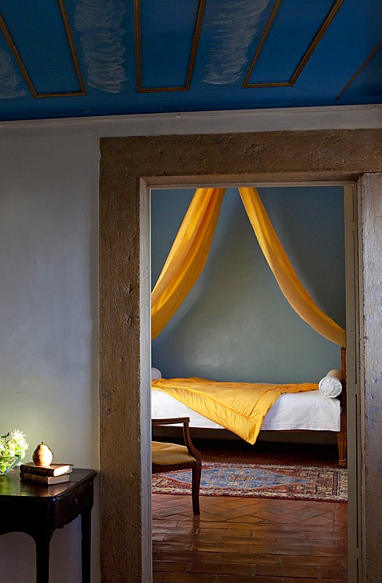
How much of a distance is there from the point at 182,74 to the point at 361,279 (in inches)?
48.0

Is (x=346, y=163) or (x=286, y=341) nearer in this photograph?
(x=346, y=163)

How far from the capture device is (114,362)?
2.74 m

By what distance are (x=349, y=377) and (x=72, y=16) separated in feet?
6.61

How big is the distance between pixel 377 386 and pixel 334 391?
327cm

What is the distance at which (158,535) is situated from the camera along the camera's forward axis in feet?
12.8

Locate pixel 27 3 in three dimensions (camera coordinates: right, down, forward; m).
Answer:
(-0.59, -1.04, 2.04)

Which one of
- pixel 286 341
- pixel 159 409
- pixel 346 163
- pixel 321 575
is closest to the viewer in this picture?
pixel 346 163

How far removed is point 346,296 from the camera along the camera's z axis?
292cm

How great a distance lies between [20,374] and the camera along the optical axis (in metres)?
2.84

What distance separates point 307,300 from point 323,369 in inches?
46.1

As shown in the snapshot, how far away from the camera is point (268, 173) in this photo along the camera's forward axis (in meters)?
2.72

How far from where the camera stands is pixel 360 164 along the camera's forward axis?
2670mm

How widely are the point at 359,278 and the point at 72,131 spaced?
1570 millimetres

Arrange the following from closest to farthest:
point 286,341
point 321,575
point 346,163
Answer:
point 346,163 → point 321,575 → point 286,341

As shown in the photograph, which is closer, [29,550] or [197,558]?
[29,550]

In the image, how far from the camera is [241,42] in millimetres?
2229

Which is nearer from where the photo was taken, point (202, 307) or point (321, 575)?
point (321, 575)

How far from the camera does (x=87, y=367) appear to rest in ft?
9.13

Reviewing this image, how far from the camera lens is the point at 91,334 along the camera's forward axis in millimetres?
2788

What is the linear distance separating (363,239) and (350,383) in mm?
712

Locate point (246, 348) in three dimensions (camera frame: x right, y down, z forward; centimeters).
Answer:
(71, 73, 738)

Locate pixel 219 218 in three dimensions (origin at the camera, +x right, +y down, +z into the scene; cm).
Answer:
(38, -97, 762)
